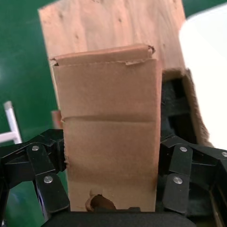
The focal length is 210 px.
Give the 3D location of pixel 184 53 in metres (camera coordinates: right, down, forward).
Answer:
(0.174, -0.149, 0.527)

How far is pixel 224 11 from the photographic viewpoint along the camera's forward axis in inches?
19.02

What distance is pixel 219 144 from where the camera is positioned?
0.554 m

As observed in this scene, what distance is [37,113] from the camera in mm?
1448

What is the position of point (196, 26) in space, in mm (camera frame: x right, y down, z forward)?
(194, -206, 506)

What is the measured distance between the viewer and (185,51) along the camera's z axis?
1.724ft

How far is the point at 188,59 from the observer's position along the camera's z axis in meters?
0.527

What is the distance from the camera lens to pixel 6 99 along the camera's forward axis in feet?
4.904

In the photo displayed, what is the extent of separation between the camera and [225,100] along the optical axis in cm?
52.5

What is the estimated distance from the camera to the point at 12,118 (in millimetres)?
1508
